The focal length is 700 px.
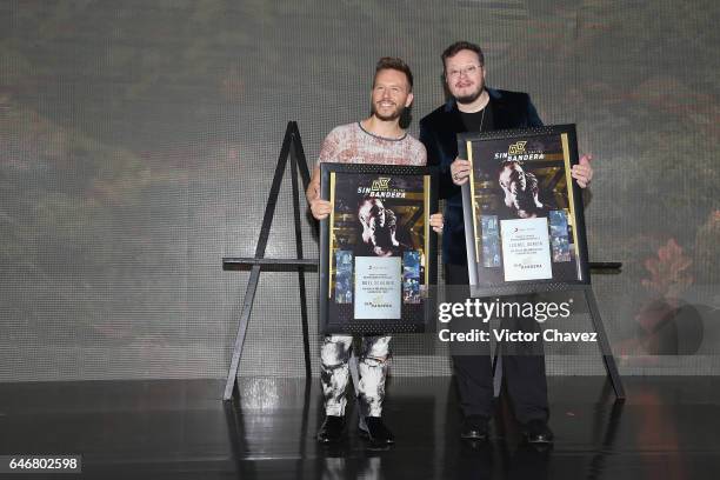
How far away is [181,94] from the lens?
4270mm

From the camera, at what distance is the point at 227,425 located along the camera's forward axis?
2.83 meters

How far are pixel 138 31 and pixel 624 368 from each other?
3685 millimetres

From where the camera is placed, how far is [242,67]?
431 centimetres

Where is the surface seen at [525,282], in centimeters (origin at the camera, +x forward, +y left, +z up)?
(246, -58, -15)

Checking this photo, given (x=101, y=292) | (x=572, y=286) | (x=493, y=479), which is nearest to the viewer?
(x=493, y=479)

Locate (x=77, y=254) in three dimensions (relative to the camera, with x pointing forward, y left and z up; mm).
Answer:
(4152, 1686, -88)

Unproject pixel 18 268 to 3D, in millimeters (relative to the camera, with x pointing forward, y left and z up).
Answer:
(4121, 2021, -170)

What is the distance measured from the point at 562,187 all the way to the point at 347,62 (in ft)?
7.49

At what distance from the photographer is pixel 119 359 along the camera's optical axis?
4172 millimetres

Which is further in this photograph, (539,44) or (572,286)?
(539,44)

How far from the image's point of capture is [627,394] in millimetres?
3691

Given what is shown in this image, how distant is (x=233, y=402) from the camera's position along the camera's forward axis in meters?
3.37

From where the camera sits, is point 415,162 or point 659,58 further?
point 659,58

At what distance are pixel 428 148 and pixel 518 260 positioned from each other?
0.59 metres

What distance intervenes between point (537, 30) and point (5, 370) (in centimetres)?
388

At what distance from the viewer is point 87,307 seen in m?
4.16

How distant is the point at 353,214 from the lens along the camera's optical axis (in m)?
2.54

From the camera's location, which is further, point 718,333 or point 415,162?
point 718,333

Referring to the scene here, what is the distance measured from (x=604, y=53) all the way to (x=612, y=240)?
1210mm

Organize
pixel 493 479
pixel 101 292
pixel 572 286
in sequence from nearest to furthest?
pixel 493 479
pixel 572 286
pixel 101 292

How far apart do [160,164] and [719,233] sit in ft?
11.7

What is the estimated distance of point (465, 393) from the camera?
2598 millimetres
